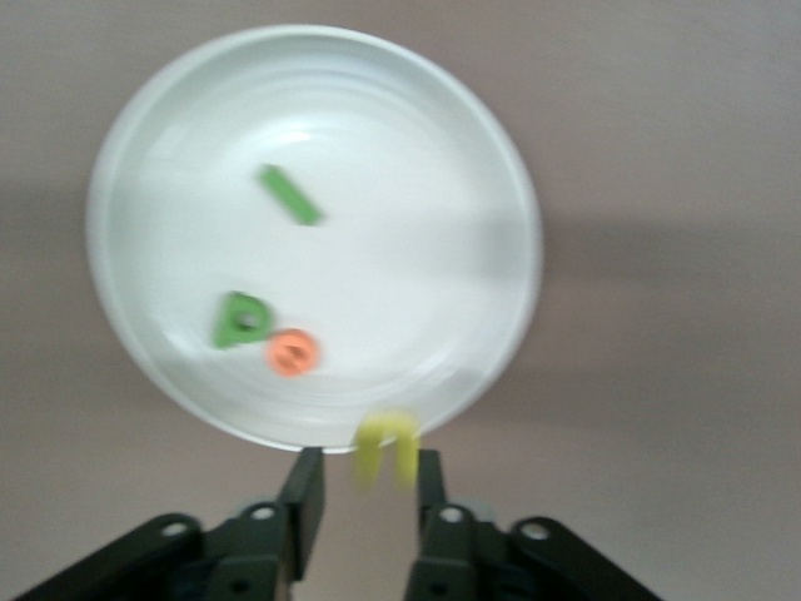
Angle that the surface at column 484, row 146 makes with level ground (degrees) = 41
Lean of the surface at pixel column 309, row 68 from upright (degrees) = 56
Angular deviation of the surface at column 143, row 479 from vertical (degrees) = 90
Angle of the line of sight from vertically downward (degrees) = 20
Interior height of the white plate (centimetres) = 2.1
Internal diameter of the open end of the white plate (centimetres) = 18.9
